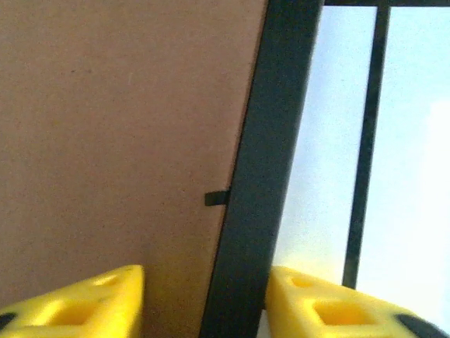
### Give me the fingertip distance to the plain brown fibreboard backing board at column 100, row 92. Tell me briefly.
Around 0.075 meters to the plain brown fibreboard backing board.

